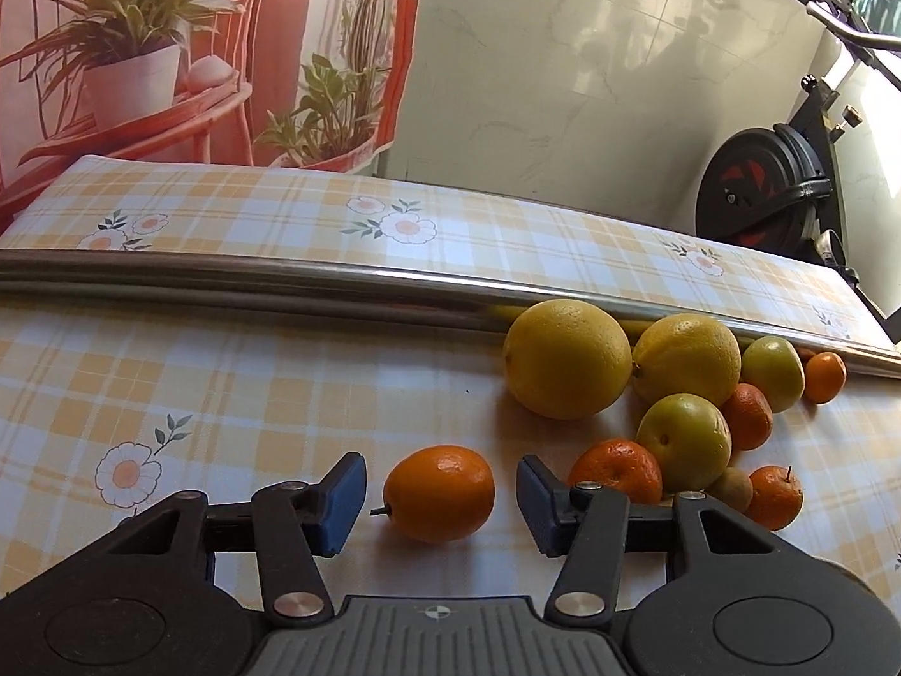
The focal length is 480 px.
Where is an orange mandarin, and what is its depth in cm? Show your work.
Location: (439, 492)
Edge pixels: (385, 507), (494, 481)
Size in pixels = √((494 − 385)² + (507 − 481)²) = 112 px
Actual size ≈ 3.7 cm
Depth = focal length × actual size ÷ size in pixels = 480 × 3.7 ÷ 112 = 15.9 cm
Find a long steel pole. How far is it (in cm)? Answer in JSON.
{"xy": [256, 280], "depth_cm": 22.1}
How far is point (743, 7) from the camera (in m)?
0.917
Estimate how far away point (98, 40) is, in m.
0.331
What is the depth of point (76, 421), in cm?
16.8
